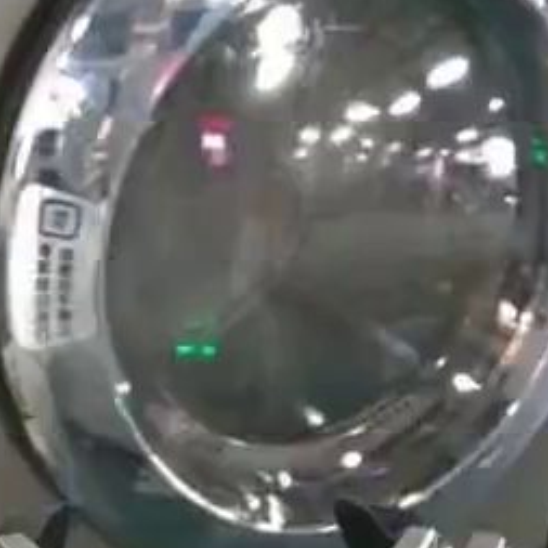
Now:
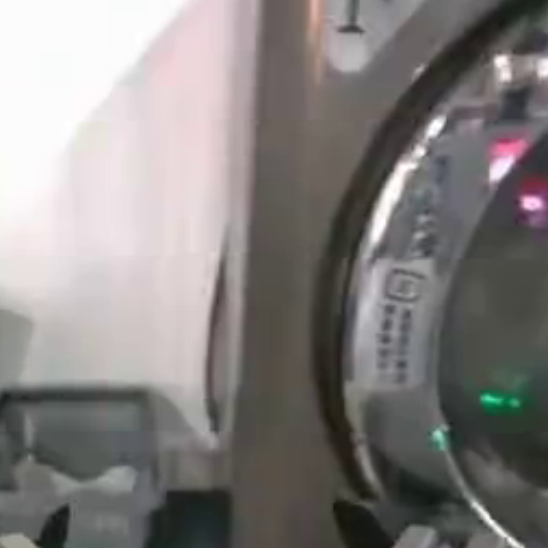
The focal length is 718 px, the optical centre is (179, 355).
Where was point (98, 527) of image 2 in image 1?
out of view
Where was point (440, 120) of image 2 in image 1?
[85, 21]
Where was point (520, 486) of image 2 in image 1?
[206, 440]
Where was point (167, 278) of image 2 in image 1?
out of view
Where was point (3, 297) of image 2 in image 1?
out of view
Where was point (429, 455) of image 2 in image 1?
[107, 416]
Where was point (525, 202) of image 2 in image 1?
[194, 132]
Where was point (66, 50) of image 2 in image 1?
out of view
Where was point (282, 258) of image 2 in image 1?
out of view
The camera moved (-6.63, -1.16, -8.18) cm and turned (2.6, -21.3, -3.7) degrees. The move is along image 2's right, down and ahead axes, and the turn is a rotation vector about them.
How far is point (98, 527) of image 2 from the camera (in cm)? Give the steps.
In image 1: out of view, so can't triangulate
Depth by eye ≈ 95.8 cm
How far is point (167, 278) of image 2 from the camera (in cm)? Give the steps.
In image 1: out of view, so can't triangulate
Depth by eye ≈ 132.6 cm
